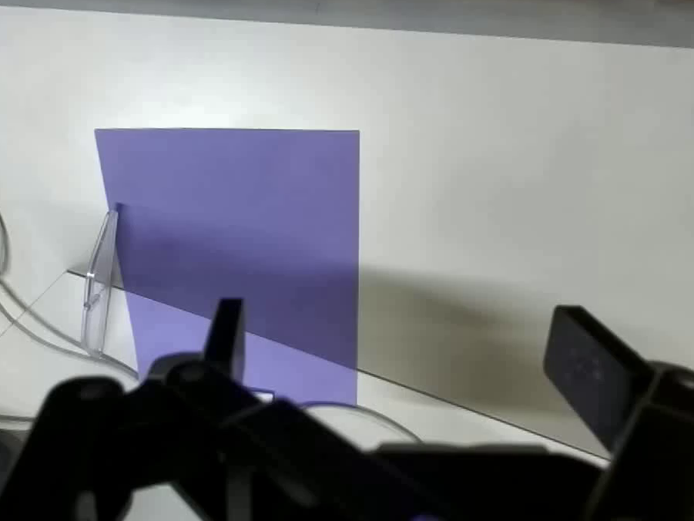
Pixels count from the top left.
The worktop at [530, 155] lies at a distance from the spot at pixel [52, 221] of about 483 millimetres.
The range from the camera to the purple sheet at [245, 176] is 544 millimetres.
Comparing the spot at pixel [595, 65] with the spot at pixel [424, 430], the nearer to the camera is the spot at pixel [595, 65].
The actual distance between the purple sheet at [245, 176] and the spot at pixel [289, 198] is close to 48 millimetres.
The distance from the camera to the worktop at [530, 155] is 521 millimetres.
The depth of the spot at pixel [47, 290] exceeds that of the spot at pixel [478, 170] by 87 millimetres.
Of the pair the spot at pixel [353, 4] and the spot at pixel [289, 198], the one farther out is the spot at pixel [289, 198].
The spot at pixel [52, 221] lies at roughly 579 millimetres from the camera.
